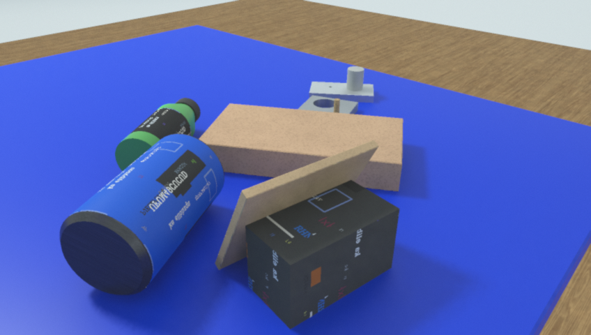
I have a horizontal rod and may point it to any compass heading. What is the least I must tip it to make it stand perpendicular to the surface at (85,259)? 0°
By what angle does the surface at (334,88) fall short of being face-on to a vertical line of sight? 0°
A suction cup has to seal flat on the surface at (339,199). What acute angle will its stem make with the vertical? 0°
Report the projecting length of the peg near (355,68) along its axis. 1 inch
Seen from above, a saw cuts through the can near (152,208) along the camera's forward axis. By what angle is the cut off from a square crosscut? 74°
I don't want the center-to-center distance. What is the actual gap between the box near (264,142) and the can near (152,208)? 2 inches
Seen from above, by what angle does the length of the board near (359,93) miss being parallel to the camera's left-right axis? 7°
